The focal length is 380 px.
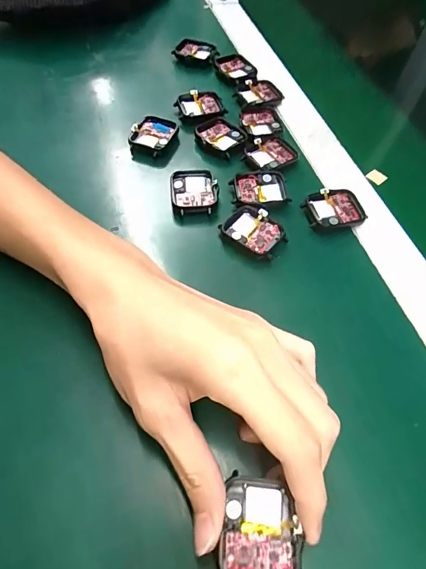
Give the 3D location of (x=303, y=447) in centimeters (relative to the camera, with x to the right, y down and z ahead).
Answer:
(3.9, 6.9, 16.2)

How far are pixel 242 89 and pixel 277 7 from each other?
0.371m

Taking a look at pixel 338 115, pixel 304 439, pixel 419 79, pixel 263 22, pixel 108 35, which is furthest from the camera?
pixel 338 115

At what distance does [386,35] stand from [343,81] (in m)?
0.585

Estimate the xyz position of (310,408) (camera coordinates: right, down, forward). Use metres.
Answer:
(0.044, 0.056, 0.173)

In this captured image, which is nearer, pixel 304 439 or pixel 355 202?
pixel 304 439

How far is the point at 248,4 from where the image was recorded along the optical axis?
61.7cm

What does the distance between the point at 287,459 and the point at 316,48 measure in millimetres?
810

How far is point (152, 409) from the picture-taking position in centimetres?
18.5

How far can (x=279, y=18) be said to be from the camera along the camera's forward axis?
0.669 m

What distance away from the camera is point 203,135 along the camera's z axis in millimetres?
355

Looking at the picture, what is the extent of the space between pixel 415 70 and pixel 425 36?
5.9 cm

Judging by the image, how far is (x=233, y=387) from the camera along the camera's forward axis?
6.53 inches

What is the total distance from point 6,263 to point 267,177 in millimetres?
213

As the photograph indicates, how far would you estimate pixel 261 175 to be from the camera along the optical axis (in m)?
0.324

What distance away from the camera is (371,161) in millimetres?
958

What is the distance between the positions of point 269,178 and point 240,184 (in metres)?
0.026

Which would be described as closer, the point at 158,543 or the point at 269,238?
the point at 158,543

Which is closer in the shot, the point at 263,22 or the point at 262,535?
the point at 262,535

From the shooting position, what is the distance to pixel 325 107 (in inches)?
33.99

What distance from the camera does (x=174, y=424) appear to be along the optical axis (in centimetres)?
18.2

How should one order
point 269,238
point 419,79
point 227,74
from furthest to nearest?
1. point 419,79
2. point 227,74
3. point 269,238

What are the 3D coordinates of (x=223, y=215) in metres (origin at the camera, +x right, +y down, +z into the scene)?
(0.009, -0.055, 0.305)
